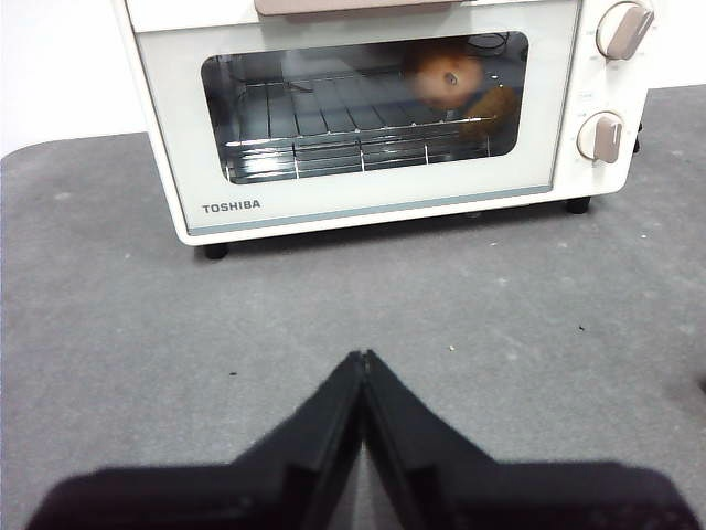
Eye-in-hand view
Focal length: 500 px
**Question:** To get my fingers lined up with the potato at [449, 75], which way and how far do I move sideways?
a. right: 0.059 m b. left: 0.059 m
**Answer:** a.

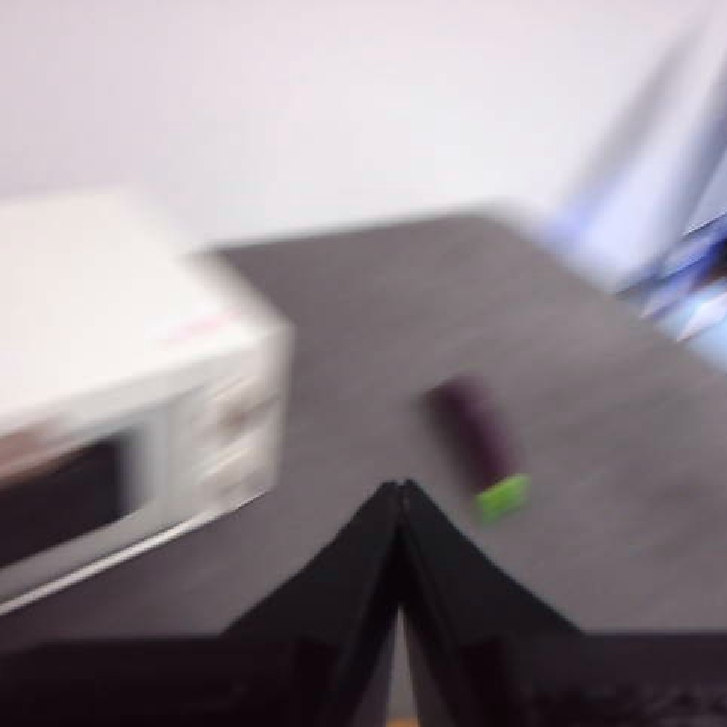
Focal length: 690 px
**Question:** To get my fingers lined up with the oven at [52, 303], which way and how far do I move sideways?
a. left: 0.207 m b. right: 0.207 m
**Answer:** a.

